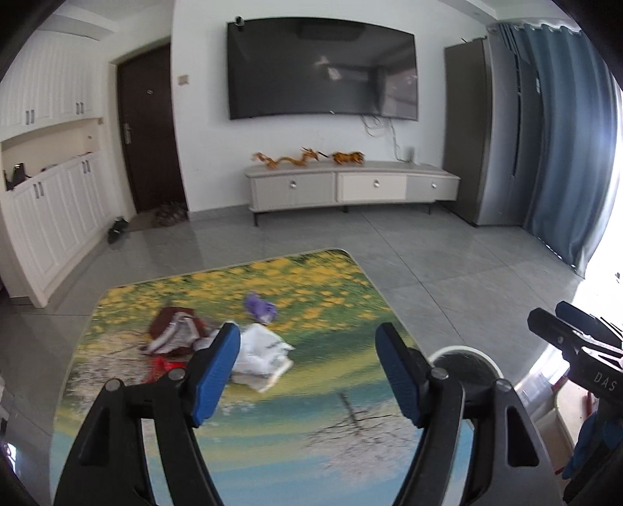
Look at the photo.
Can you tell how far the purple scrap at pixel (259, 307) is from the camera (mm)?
approx. 339mm
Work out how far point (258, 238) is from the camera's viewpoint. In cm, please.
approx. 161.2cm
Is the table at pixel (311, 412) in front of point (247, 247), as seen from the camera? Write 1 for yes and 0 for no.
1
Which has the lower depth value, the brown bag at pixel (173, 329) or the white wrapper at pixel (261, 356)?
the white wrapper
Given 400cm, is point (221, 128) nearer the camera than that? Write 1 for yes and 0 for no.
1
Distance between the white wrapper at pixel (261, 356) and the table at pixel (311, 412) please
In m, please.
approx. 0.090m
